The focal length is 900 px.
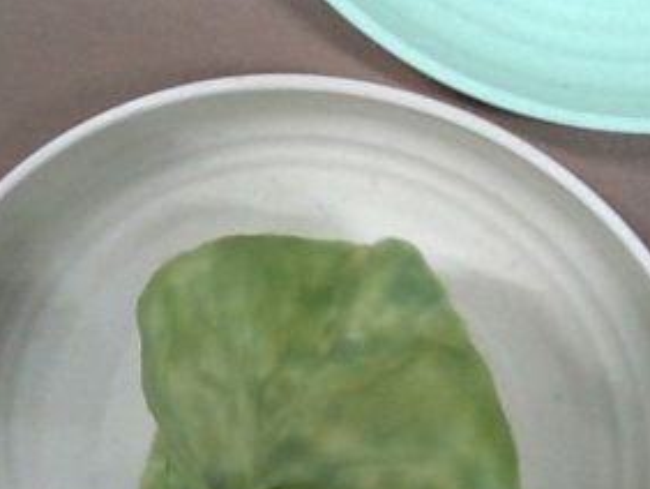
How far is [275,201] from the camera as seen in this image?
0.676ft

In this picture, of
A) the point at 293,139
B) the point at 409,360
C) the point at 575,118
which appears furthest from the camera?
the point at 293,139

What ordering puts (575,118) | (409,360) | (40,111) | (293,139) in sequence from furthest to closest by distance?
1. (40,111)
2. (293,139)
3. (575,118)
4. (409,360)

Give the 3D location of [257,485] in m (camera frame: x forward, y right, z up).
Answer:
(0.151, -0.011, -0.041)

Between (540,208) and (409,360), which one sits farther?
(540,208)

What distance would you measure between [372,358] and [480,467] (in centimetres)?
2.6

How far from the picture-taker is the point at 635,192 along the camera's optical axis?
0.670 ft

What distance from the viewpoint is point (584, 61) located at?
0.183 meters

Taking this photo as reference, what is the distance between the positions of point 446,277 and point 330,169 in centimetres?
3.6

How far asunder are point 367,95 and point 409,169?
2.4 centimetres

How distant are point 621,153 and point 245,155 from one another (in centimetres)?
8.5

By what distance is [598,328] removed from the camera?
7.80 inches

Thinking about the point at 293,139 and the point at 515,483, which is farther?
the point at 293,139

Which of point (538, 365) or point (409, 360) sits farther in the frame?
point (538, 365)

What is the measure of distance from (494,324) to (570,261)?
0.024 metres

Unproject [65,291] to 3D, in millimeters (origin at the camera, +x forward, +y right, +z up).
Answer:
(216, -62, -11)

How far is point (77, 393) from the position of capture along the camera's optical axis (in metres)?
0.224

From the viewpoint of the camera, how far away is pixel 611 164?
0.670 feet

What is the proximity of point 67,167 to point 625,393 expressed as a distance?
134mm

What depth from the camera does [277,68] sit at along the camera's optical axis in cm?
21.0

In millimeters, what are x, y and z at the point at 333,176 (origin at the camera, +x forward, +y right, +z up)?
(202, 2, 15)

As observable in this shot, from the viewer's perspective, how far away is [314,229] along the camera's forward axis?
20.8 centimetres

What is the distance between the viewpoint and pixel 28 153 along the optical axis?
0.222m
